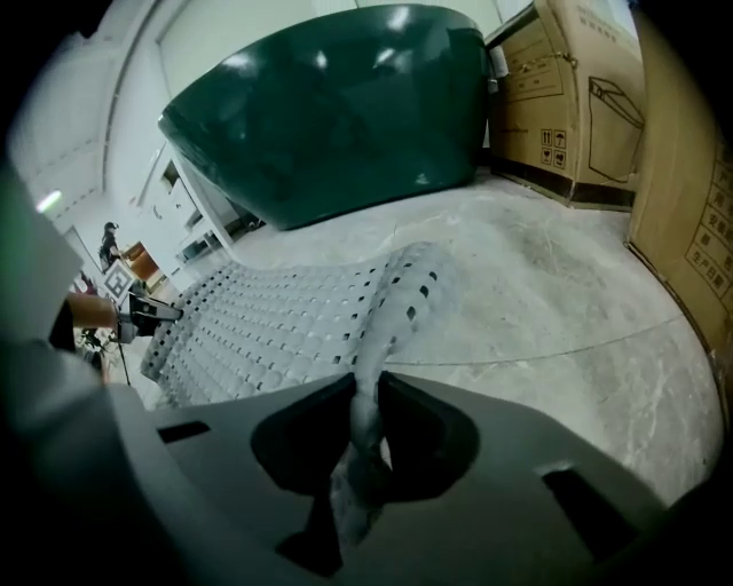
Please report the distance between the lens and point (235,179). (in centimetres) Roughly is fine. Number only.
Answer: 40
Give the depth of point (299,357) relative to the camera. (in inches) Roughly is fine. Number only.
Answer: 7
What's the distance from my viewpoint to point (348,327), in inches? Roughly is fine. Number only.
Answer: 8
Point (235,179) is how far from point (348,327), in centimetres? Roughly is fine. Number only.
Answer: 58
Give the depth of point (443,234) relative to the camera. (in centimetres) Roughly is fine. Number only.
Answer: 29
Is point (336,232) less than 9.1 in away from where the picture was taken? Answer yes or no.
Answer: No
